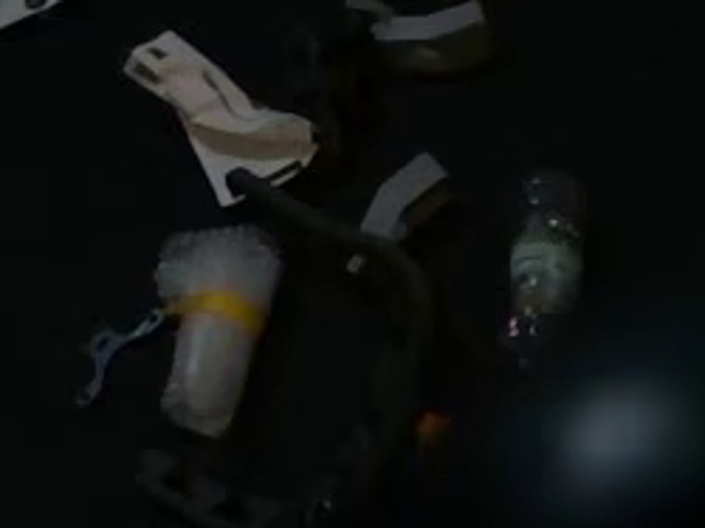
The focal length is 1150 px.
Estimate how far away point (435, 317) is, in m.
0.825
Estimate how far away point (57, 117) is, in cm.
99.9
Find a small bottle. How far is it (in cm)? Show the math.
Pixel: (545, 249)
Edge pixels: (510, 264), (583, 270)
Size in pixels = sqrt((583 - 510)**2 + (270 - 264)**2) = 73 px
Real size ~ 4.9 cm
Distance = focal length * real size / size in pixels = 1150 * 4.9 / 73 = 77.2 cm
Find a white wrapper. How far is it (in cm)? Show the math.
Pixel: (221, 275)
Edge pixels: (217, 230), (217, 436)
Size in pixels = 436 - 230 = 206 px
Real size ~ 15.4 cm
Distance = focal length * real size / size in pixels = 1150 * 15.4 / 206 = 86.0 cm
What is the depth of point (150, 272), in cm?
90.7
